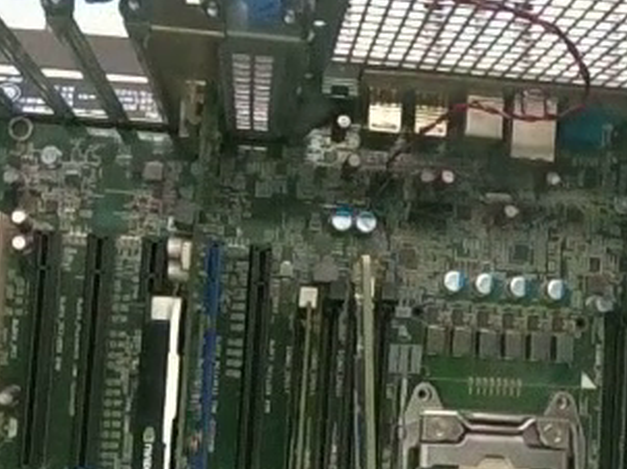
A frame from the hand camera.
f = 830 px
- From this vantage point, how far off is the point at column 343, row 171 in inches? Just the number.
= 12.9
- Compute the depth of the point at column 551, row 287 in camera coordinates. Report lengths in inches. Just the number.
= 12.6
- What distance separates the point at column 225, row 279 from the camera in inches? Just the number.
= 12.6
